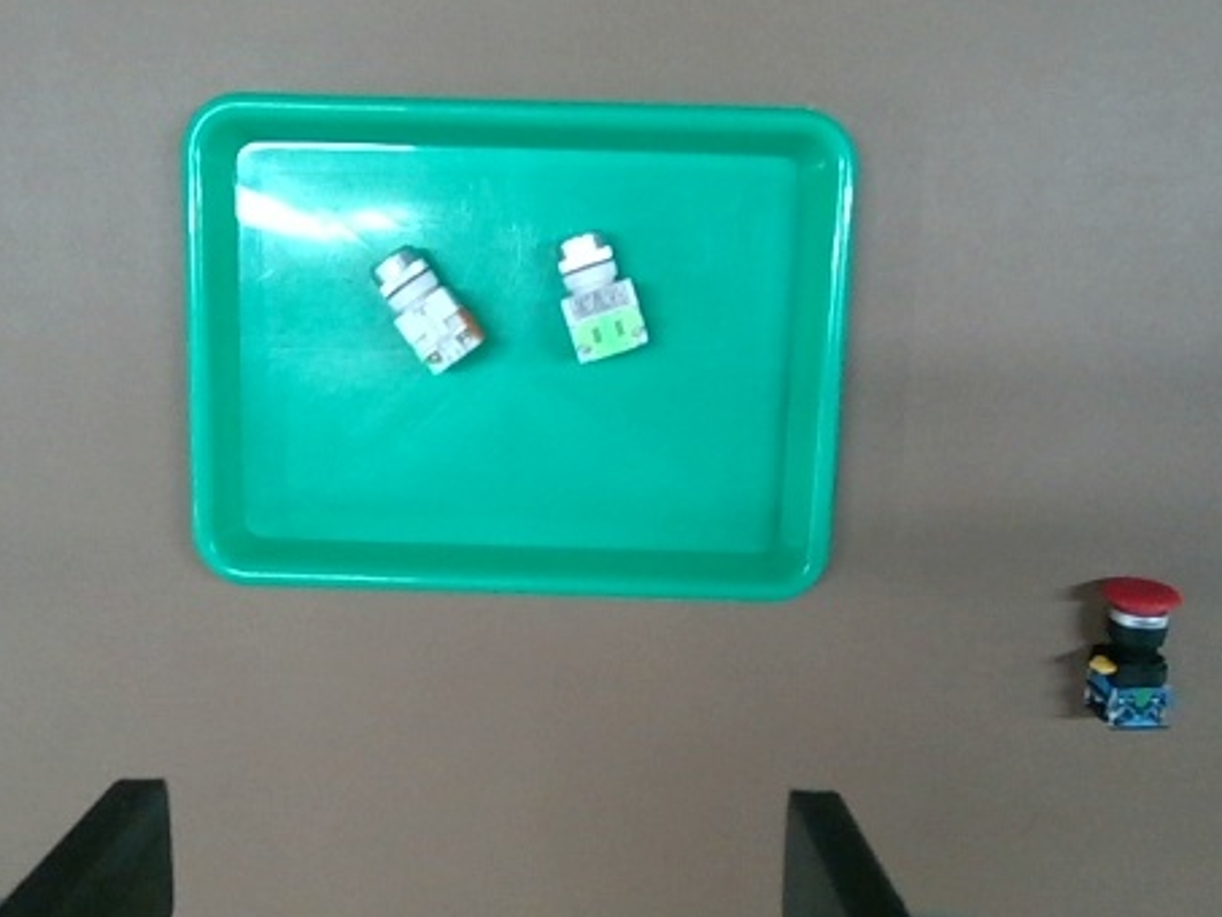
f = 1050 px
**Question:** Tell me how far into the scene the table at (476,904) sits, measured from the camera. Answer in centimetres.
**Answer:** About 61.8cm

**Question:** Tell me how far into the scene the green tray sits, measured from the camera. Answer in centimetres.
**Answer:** About 52.3cm

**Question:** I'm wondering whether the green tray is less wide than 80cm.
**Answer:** Yes

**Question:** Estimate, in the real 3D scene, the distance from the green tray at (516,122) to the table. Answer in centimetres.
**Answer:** About 44.4cm

